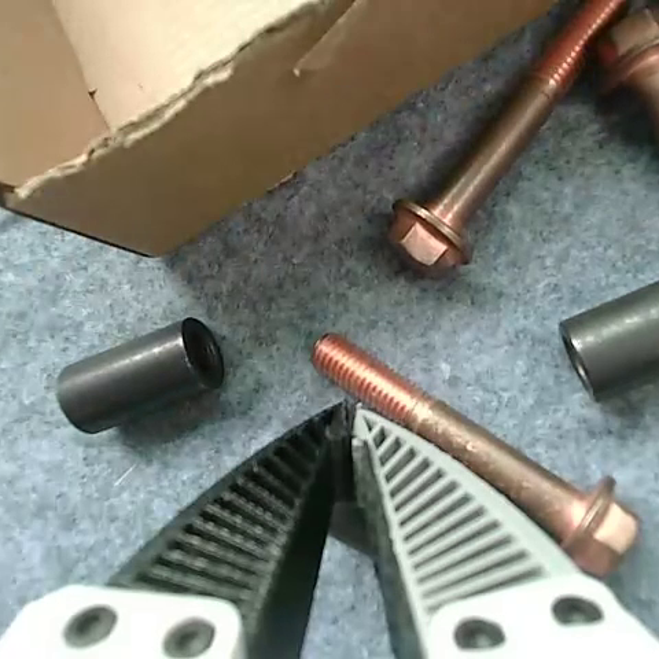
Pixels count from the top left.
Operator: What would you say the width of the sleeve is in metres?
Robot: 0.017
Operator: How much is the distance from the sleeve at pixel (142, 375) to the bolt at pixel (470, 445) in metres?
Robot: 0.073
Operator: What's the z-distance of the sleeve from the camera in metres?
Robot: 0.137
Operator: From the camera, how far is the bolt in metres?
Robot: 0.127
